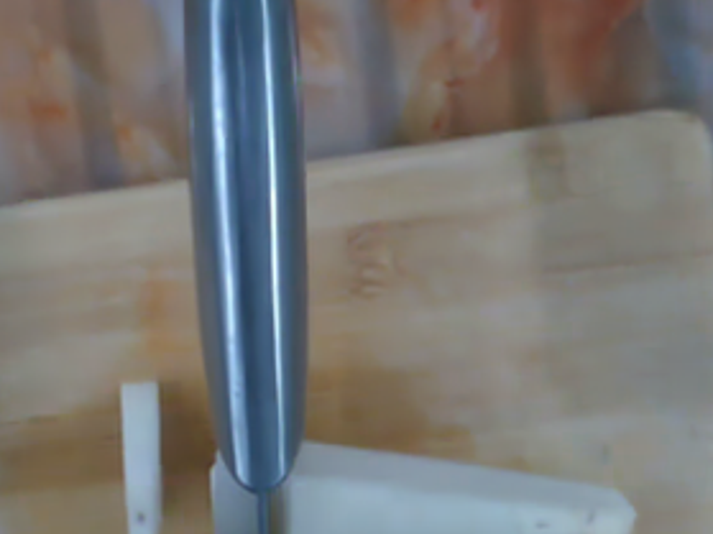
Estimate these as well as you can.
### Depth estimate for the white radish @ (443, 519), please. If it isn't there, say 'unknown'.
25.5 centimetres

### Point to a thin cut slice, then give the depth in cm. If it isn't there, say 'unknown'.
(139, 468), 28.6 centimetres

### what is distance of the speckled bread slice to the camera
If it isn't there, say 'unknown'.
unknown

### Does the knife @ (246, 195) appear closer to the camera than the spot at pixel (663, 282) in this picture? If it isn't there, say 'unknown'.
Yes

